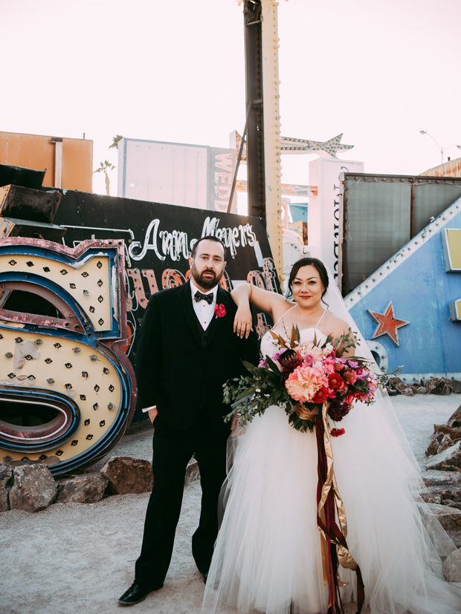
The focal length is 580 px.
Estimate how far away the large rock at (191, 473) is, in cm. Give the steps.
Edge pixels: (192, 458), (191, 482)
Real size ≈ 23.1 cm
Apparent size = √((192 − 191)² + (482 − 458)²) = 24 px
Depth = focal length × real size / apparent size = 580 × 23.1 / 24 = 558.2 cm
